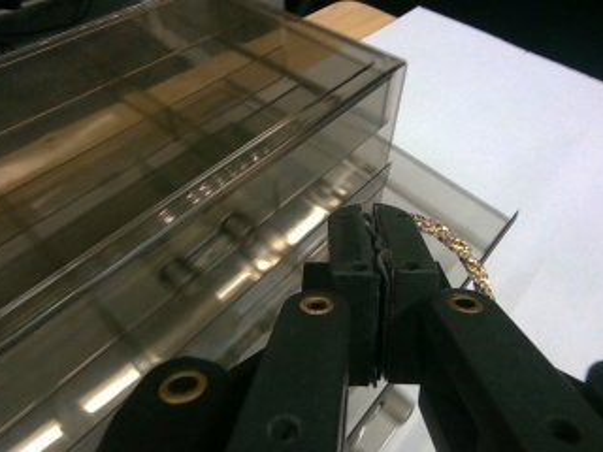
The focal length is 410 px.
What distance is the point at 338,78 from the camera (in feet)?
0.64

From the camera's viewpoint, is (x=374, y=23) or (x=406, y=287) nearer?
(x=406, y=287)

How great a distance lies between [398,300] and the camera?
0.08m

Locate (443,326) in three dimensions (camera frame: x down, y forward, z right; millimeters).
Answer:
(17, 68, 24)

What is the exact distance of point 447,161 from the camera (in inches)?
11.51

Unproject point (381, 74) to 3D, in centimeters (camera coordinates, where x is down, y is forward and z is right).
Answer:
(-6.6, 17.5, 3.5)

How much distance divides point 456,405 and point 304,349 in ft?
0.09

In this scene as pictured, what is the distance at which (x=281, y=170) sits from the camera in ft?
0.51

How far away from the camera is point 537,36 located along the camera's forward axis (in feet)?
1.33

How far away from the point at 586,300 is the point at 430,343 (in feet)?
0.68

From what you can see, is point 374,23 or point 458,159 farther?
point 374,23

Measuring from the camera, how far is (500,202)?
267 millimetres

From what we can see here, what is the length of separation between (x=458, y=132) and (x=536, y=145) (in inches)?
2.32

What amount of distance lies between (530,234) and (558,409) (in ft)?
0.76

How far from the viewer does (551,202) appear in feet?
0.87

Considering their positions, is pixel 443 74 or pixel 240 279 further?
pixel 443 74

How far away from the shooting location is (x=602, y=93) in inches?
13.40

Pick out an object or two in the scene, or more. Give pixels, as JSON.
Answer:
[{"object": "bracelet", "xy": [458, 247]}]
